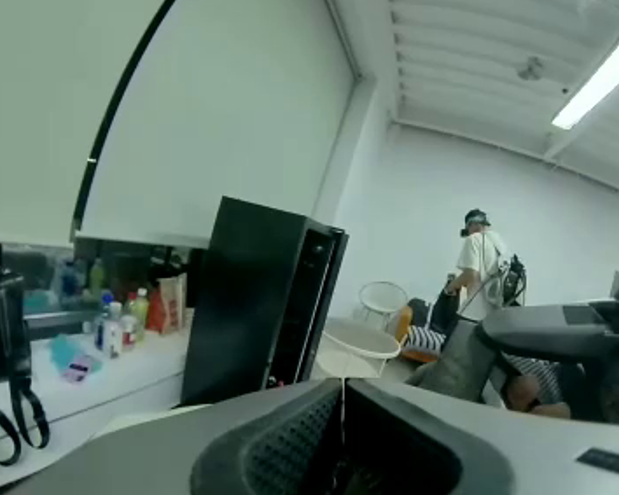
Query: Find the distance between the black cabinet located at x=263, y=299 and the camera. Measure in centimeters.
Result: Maybe 88.1 cm.
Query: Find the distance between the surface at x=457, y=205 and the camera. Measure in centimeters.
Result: Maybe 278.7 cm.
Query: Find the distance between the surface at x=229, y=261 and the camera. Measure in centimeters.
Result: Maybe 92.8 cm.
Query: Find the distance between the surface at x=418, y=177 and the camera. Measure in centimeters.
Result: Maybe 295.5 cm.
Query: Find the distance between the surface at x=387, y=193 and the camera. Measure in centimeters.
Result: Maybe 306.9 cm.
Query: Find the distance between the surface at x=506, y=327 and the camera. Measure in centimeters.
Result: Maybe 13.5 cm.
